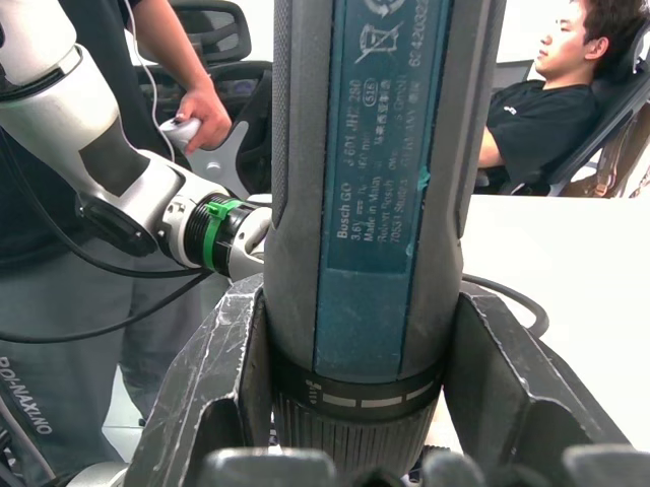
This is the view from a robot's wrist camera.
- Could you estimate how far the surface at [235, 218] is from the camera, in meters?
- It's 0.268 m away.
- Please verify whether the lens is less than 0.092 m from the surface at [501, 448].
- yes
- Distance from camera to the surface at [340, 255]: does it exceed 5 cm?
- yes
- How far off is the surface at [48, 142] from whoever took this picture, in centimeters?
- It's about 23.9 cm away.
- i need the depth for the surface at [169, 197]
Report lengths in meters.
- It's about 0.286 m away.
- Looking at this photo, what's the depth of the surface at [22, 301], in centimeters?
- About 47.7 cm.
